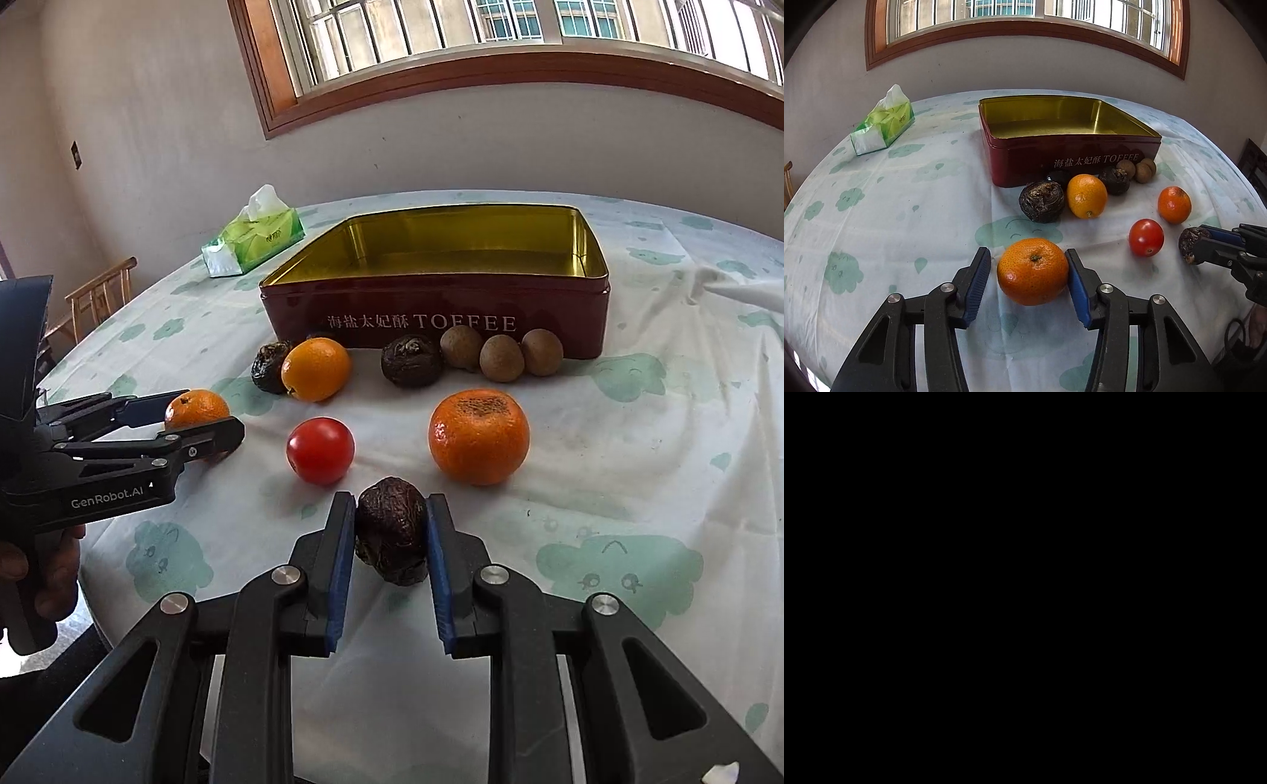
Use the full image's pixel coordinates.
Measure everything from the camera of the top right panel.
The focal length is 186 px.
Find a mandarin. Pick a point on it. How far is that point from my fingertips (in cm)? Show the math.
Where the fingertips would meet: pixel (1026, 252), depth: about 13.1 cm
Mandarin: pixel (1033, 271), depth: about 9.0 cm
Forward = object depth - fingertip depth = 9.0 - 13.1 = -4.1 cm
Right of the fingertips: about 0.4 cm
Down from the fingertips: about -0.1 cm
Distance = sqrt(forward^2 + right^2 + down^2) = sqrt((-4.1)^2 + 0.4^2 + (-0.1)^2) = 4.1 cm
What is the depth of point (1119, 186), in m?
0.17
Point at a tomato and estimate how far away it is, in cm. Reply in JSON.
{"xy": [1146, 237], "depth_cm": 11.5}
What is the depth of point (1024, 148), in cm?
15.7
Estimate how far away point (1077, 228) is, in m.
0.15
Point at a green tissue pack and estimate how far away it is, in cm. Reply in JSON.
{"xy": [883, 120], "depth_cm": 23.6}
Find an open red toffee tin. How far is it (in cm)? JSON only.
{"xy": [1026, 162], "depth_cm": 16.8}
